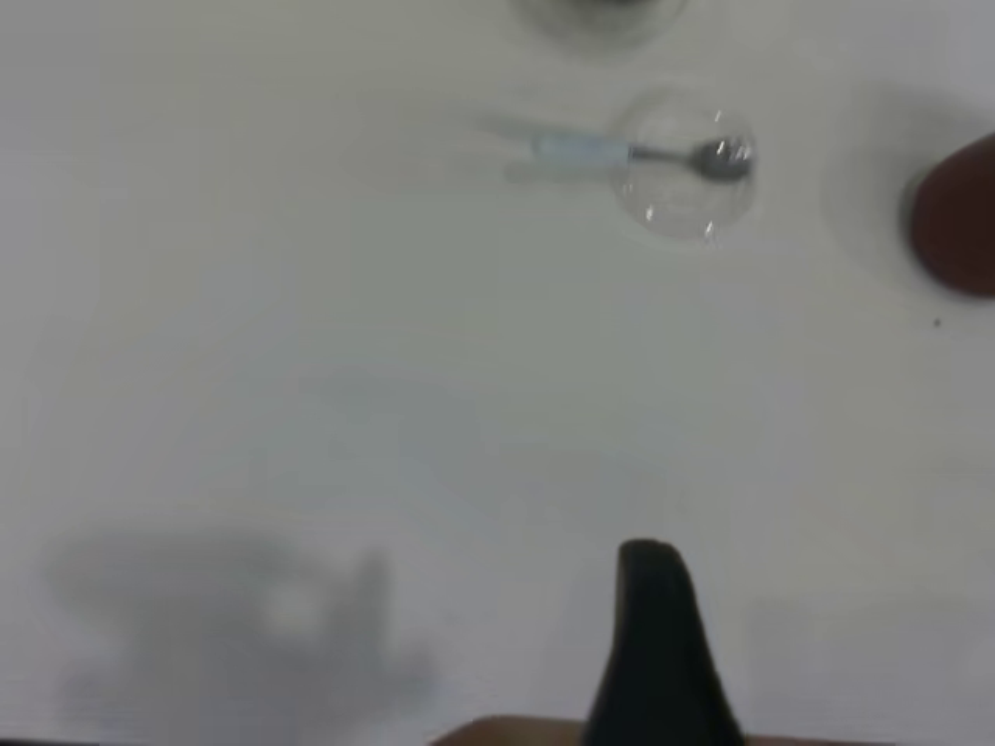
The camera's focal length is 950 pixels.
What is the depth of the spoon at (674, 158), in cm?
55.5
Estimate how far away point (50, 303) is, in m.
0.44
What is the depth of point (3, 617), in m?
0.42
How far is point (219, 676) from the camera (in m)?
0.43
